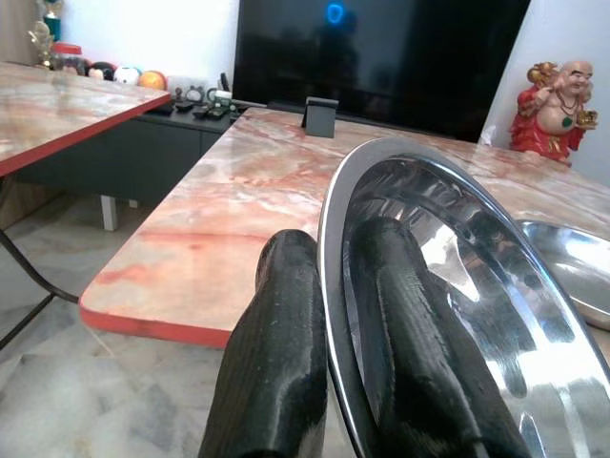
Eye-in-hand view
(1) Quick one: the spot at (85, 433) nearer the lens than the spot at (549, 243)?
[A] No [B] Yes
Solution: A
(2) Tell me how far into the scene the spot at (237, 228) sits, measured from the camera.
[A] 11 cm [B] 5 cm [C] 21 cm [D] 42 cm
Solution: D
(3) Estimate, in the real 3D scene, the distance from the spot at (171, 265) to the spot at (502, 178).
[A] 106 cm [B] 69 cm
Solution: B
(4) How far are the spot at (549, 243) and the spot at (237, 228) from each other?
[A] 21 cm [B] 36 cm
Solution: B
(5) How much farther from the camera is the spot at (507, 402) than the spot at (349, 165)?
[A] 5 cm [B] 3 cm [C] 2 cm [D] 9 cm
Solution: A
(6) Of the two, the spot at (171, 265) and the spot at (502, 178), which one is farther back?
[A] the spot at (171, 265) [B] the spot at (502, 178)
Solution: B
